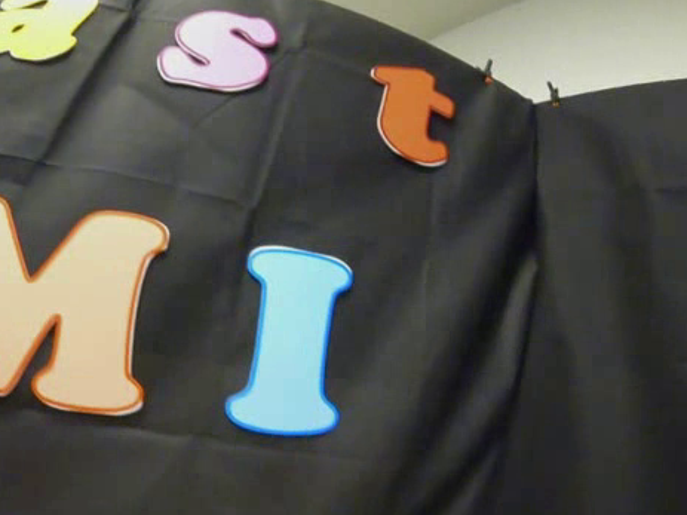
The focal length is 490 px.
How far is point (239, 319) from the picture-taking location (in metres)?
0.670

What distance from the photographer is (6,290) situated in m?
0.529

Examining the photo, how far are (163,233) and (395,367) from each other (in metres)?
0.428

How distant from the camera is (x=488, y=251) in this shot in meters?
0.927

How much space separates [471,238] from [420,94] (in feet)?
1.315

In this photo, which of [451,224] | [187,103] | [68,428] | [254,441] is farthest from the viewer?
[451,224]

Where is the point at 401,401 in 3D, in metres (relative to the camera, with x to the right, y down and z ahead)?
(0.094, 0.253, 0.715)

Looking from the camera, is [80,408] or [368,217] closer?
[80,408]

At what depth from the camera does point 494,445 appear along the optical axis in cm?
77.7

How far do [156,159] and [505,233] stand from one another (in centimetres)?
68.2

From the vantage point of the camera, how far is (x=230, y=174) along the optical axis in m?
0.750

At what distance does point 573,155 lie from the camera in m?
1.019

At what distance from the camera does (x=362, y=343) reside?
74.6 cm

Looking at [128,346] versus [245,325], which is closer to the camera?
[128,346]

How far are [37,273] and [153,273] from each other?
6.55 inches

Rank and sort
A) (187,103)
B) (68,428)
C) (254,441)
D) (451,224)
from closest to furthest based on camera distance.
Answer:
(68,428), (254,441), (187,103), (451,224)

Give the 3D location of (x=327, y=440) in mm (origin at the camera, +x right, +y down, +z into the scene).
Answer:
(-22, 300, 650)

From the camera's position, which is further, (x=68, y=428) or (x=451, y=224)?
(x=451, y=224)

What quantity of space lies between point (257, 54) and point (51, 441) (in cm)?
84.0

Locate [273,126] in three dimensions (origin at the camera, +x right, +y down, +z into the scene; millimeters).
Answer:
(-117, -270, 823)

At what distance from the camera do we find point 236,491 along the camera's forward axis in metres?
0.567

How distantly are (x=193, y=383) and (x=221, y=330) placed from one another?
0.095 metres

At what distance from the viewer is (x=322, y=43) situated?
3.130 feet
